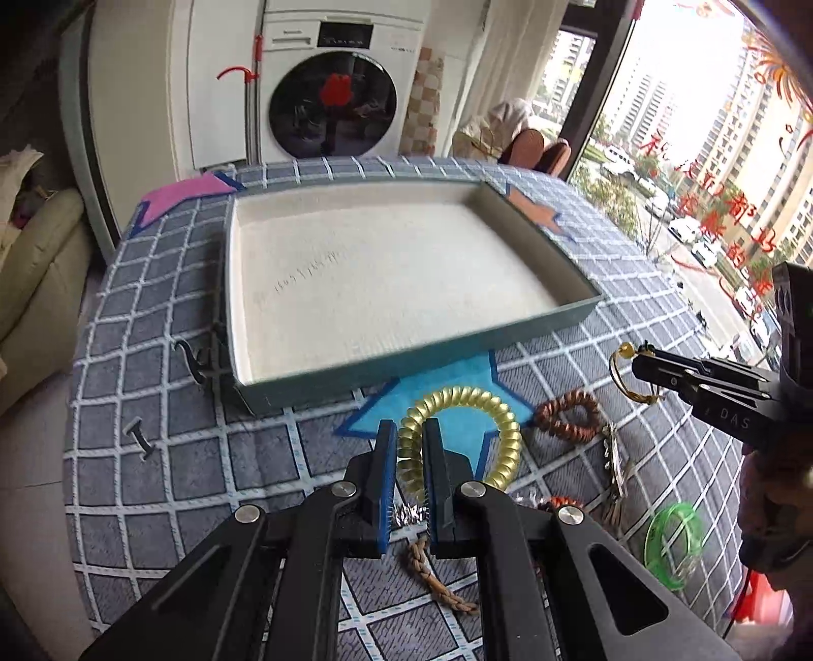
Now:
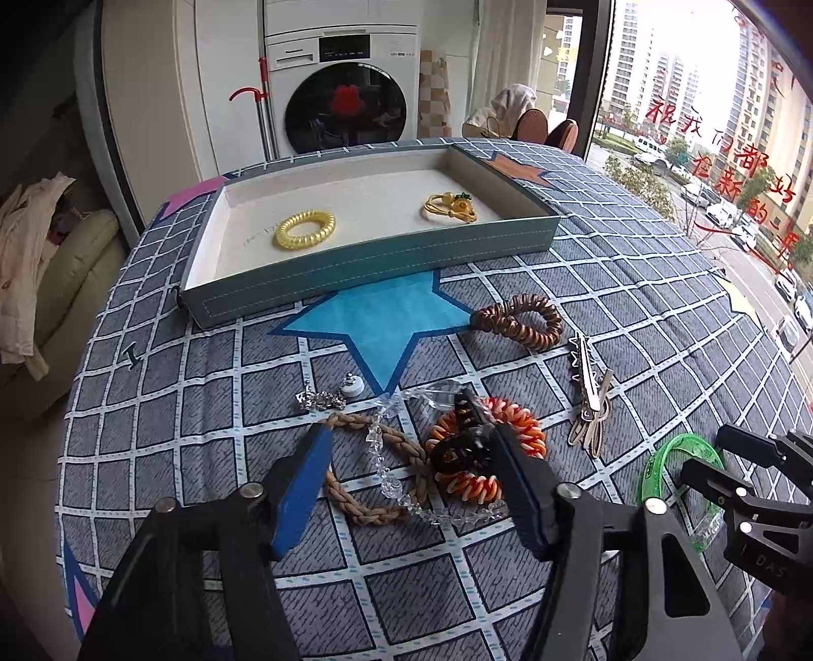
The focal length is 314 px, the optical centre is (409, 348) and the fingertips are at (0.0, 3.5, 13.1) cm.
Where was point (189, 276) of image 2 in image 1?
[235, 357]
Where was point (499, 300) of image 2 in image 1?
[549, 392]
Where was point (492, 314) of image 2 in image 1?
[549, 414]
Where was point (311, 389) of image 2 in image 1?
[398, 500]
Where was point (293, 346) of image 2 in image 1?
[366, 450]
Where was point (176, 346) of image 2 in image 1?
[208, 439]
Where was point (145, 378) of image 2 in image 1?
[172, 477]
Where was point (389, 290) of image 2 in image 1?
[452, 380]
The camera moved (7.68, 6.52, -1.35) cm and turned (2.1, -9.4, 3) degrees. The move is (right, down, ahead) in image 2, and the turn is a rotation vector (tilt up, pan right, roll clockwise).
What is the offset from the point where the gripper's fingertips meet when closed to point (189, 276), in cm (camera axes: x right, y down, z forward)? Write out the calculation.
Same point in image 1: (235, 357)
Lens distortion: too large to triangulate
Depth by eye ≈ 17.3 cm
Right of the camera ≈ -15.2 cm
Down from the camera ≈ -4.9 cm
Offset = (right, down, depth) - fingertips = (-15.2, -4.9, 17.3) - (0.0, 3.5, 13.1) = (-15.2, -8.4, 4.2) cm
Between the fingers? no
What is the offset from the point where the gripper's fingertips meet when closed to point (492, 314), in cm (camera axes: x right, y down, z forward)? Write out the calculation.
Same point in image 1: (549, 414)
Lens distortion: too large to triangulate
Depth by eye ≈ 17.1 cm
Right of the camera ≈ 4.7 cm
Down from the camera ≈ -1.9 cm
Offset = (right, down, depth) - fingertips = (4.7, -1.9, 17.1) - (0.0, 3.5, 13.1) = (4.7, -5.4, 4.0) cm
Between the fingers? no
